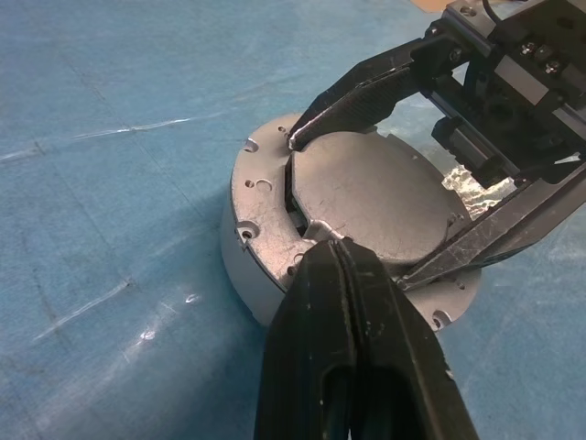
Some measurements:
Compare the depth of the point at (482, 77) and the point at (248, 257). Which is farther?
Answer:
The point at (482, 77)
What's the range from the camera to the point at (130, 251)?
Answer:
12.6 cm
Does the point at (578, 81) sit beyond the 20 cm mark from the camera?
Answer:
No
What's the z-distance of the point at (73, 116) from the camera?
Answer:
15.5 cm
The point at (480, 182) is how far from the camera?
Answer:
15.0 cm
